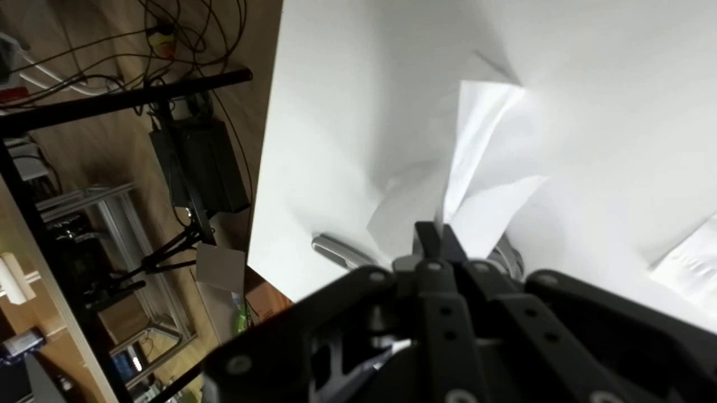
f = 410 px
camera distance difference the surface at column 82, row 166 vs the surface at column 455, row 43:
231.9 cm
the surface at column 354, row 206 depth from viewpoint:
39.4 cm
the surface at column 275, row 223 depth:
47.7 cm
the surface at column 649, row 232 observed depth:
25.9 cm
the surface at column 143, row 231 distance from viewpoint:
240.1 cm
